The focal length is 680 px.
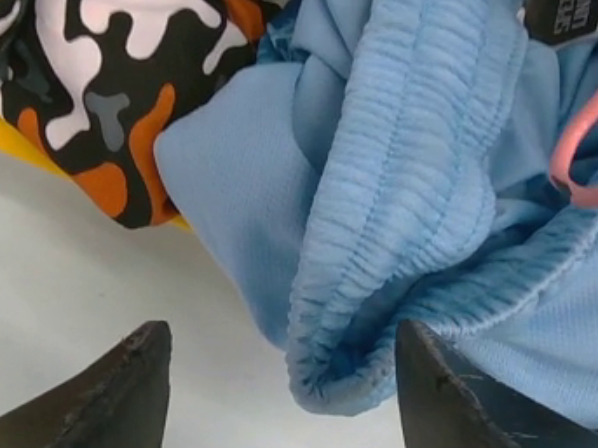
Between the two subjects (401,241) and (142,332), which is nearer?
(142,332)

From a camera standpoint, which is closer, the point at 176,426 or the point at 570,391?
the point at 570,391

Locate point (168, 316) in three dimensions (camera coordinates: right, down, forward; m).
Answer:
(-0.062, 0.044, 0.321)

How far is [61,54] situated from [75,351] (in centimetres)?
14.9

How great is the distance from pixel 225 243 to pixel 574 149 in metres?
0.10

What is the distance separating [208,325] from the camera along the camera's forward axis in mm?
321

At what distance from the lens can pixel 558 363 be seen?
0.22 m

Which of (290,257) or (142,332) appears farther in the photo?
(290,257)

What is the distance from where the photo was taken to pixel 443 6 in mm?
198

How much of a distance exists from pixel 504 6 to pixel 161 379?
0.15m

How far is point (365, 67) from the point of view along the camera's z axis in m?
0.18

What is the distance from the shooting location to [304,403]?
0.17m

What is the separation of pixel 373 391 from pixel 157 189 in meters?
0.11

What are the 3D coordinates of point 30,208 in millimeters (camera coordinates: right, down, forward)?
(-126, -7, 319)

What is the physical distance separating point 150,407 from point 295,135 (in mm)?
93

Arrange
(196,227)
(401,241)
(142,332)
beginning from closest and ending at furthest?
(142,332), (401,241), (196,227)

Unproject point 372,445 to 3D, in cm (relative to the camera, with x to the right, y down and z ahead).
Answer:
(3.5, 10.7, 32.4)

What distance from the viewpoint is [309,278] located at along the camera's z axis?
166mm

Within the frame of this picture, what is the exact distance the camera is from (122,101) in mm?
230

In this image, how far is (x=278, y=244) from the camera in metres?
0.19

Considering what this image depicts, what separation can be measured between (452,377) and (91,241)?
0.25m

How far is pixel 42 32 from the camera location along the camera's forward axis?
0.24 meters

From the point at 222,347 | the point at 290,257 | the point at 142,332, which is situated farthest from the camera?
the point at 222,347
